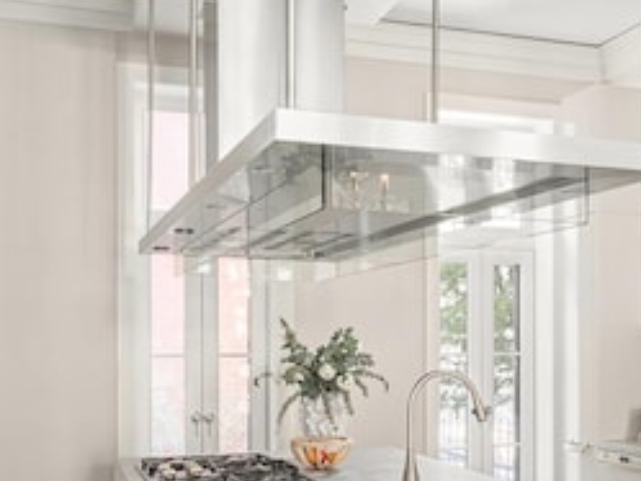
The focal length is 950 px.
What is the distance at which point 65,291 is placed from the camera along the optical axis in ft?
14.7

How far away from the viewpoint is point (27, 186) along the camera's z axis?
4.50 metres

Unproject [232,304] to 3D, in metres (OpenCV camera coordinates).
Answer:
(-0.43, 0.33, 4.73)

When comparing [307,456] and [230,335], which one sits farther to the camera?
[230,335]

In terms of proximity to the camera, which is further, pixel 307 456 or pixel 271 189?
pixel 307 456

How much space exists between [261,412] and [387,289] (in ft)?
3.01

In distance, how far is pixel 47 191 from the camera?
14.8ft

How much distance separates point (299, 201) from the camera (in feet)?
7.25

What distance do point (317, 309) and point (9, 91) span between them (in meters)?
1.76

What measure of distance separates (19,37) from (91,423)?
1806mm

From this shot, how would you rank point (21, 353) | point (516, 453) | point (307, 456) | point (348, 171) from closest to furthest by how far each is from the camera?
point (348, 171) < point (307, 456) < point (21, 353) < point (516, 453)

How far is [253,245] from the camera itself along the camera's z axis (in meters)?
3.17

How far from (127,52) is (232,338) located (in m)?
1.44

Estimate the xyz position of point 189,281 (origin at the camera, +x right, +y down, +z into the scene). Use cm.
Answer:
(-64, 21, 468)

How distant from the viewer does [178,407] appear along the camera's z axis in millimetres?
4604

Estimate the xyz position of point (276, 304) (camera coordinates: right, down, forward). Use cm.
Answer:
(-21, 33, 474)

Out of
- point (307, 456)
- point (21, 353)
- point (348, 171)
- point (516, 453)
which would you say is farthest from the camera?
point (516, 453)

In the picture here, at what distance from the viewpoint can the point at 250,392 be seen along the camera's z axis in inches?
184

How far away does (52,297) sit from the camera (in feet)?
14.6

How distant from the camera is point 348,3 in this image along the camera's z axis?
165 inches

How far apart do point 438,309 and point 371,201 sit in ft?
9.67

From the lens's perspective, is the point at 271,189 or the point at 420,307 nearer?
the point at 271,189

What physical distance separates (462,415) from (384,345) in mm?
677
